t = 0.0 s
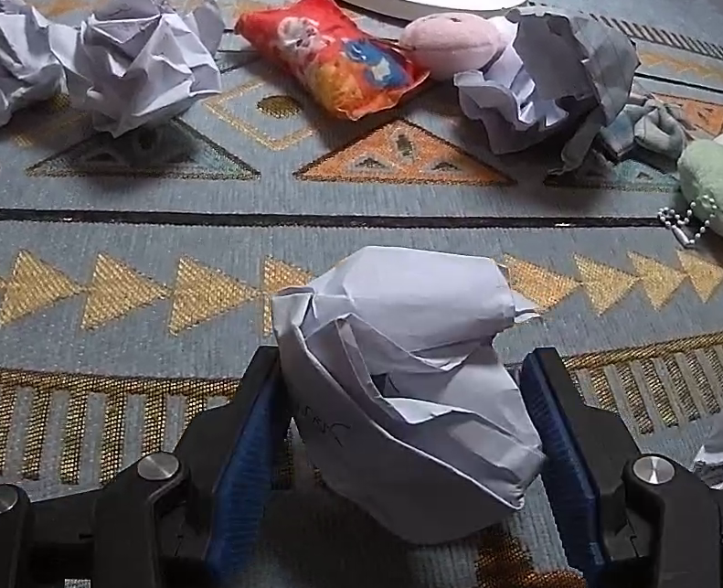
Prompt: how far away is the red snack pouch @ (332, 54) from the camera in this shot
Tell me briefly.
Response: The depth is 19.9 centimeters.

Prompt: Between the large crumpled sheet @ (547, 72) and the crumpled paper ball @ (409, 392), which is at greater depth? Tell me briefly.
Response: The large crumpled sheet, I'd say.

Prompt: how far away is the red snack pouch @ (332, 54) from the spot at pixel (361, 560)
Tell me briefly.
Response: About 17.1 centimeters, straight-line.

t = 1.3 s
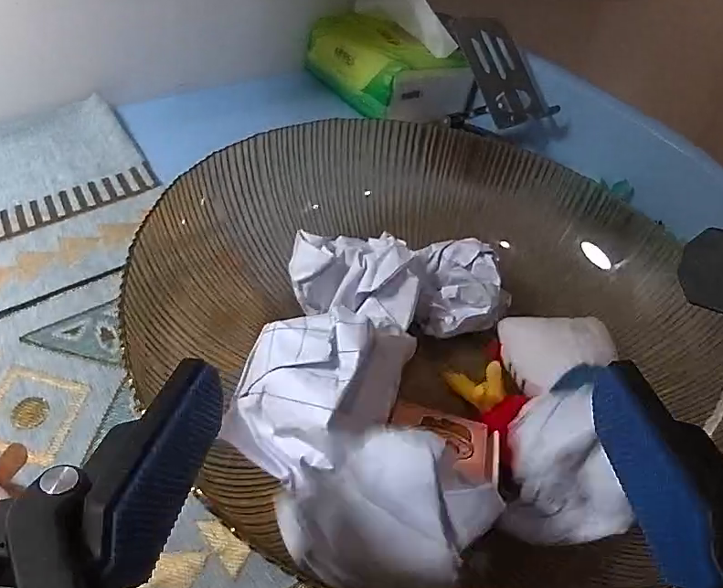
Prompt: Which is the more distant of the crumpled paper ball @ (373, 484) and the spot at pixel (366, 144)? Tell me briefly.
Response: The farther one is the spot at pixel (366, 144).

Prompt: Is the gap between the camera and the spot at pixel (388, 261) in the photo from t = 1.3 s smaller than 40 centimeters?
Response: yes

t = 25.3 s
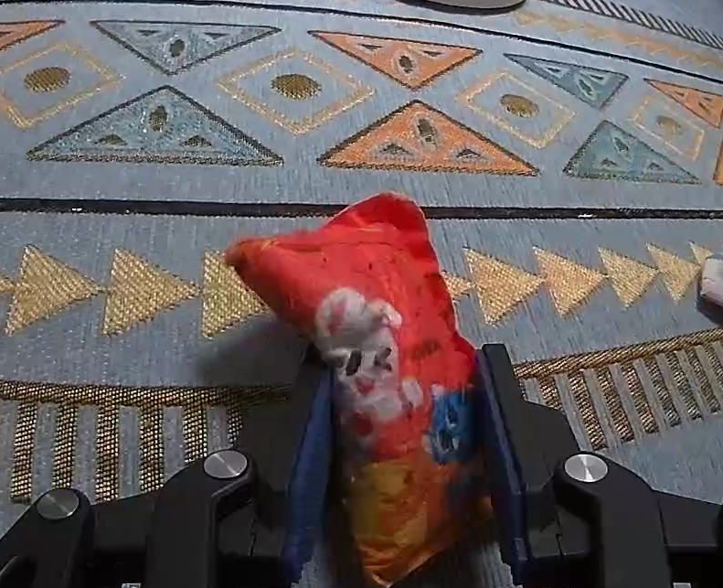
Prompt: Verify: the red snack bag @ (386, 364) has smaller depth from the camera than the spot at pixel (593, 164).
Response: yes

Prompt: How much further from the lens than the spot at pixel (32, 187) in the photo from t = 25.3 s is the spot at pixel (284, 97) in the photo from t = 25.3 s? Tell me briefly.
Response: Approximately 4.8 centimeters.

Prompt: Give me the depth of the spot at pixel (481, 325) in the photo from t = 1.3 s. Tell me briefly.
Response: About 27.3 centimeters.

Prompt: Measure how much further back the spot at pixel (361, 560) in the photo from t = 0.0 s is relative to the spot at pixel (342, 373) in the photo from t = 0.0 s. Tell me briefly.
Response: I'd say 2.4 centimeters.

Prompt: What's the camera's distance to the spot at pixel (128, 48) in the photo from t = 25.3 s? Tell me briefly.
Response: 19.2 centimeters from the camera.

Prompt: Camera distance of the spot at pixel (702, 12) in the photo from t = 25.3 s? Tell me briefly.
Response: It's roughly 39.6 centimeters from the lens.

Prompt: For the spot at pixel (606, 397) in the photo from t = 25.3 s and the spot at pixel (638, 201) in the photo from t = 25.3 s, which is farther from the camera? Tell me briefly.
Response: The spot at pixel (638, 201) in the photo from t = 25.3 s is more distant.

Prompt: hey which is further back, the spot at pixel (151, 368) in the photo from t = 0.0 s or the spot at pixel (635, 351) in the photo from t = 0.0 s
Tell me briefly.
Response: The spot at pixel (635, 351) in the photo from t = 0.0 s sits farther back.

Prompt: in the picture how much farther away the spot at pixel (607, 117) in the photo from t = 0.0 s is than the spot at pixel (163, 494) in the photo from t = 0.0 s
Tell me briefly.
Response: 10.2 centimeters farther.

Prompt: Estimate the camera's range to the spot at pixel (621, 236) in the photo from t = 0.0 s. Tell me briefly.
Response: Estimated at 19.7 centimeters.

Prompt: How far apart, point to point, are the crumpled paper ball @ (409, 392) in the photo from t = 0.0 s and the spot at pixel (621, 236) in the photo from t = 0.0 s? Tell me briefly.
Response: approx 14.0 centimeters

